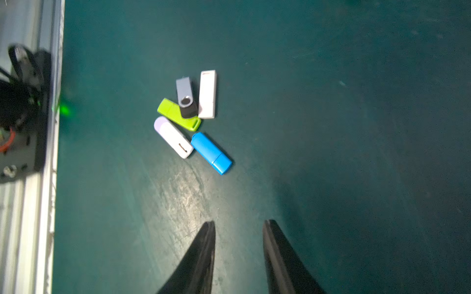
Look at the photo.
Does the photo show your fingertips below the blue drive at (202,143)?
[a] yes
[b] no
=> a
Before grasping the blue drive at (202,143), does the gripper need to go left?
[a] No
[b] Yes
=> b
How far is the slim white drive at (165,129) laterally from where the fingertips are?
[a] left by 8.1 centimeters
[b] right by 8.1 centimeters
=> a
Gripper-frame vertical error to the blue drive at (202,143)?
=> Up by 0.6 centimeters.
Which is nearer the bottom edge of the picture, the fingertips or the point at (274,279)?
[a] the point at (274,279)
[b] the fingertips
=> a
